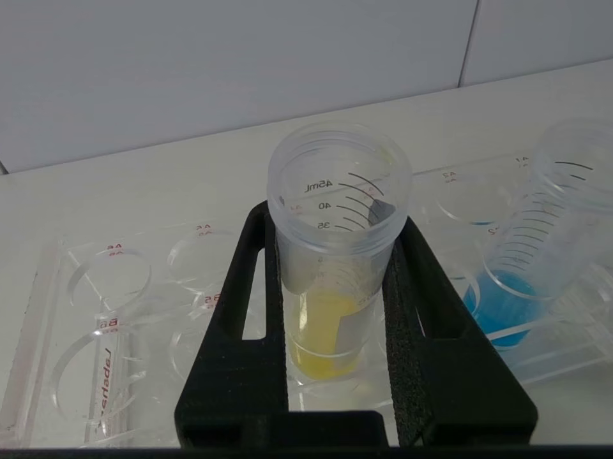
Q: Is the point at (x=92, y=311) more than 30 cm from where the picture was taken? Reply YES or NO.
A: NO
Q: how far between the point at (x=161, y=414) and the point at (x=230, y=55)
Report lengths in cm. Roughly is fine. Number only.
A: 24
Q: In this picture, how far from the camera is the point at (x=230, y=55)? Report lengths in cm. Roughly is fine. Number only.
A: 30
